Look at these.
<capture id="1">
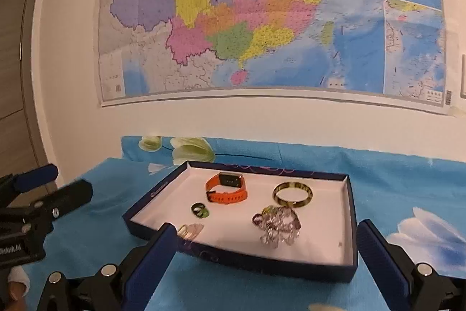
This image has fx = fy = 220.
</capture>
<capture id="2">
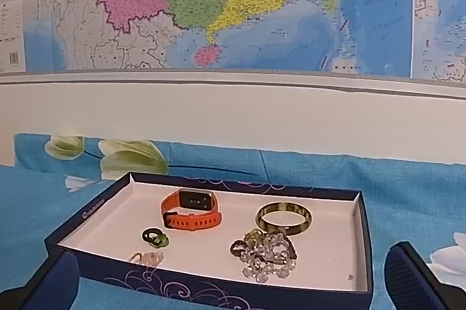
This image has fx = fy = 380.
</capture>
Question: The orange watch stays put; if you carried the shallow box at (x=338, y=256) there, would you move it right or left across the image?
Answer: Left.

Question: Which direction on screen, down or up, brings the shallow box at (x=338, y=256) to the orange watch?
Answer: Up.

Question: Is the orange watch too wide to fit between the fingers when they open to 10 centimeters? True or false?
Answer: False.

